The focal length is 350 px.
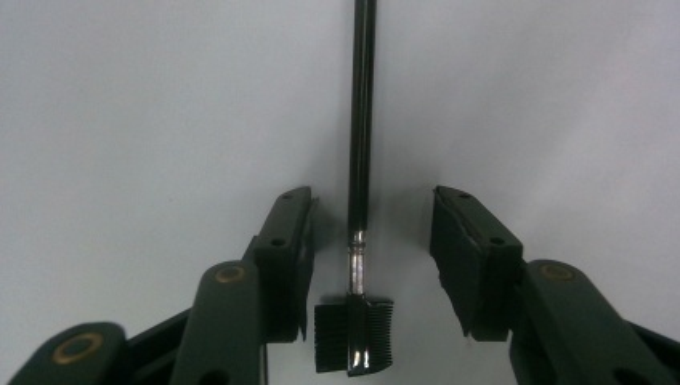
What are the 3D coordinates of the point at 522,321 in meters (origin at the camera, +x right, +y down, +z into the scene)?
(0.034, 0.024, 0.065)

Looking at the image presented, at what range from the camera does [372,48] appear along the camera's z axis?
97 millimetres

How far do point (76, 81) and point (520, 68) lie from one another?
5.05 inches

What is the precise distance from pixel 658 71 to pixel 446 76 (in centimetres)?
6.3

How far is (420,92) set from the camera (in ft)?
0.332

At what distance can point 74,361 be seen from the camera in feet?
0.160

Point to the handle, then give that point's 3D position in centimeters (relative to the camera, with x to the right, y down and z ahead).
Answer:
(361, 121), at (0.6, -2.1, 10.0)

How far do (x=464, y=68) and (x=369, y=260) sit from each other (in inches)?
2.55

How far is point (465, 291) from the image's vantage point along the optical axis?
7.3 centimetres

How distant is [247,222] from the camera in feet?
0.355

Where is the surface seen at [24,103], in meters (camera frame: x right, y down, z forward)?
(-0.091, -0.026, 0.100)

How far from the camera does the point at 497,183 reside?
10.7cm

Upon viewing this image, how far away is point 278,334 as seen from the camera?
70 millimetres

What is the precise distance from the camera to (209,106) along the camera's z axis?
0.331ft

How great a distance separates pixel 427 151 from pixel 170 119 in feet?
0.251
